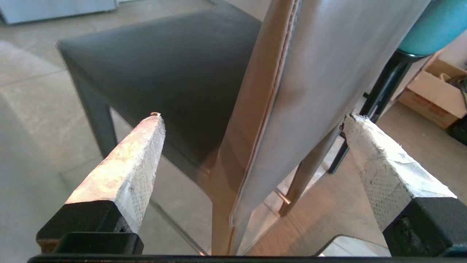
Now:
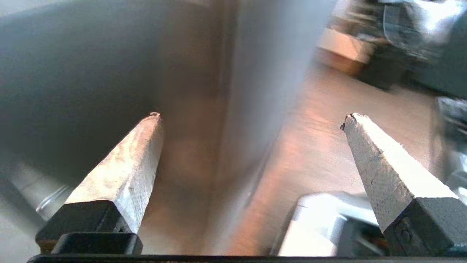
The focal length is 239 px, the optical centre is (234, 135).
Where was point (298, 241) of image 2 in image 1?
out of view
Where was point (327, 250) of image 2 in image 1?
out of view
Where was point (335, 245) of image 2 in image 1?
out of view
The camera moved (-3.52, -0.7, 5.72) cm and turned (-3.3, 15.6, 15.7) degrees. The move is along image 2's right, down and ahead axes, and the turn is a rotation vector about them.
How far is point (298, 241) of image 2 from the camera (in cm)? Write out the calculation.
In image 1: out of view, so can't triangulate
Estimated depth ≈ 55.1 cm
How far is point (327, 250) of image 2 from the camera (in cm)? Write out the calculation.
In image 1: out of view, so can't triangulate
Estimated depth ≈ 53.8 cm
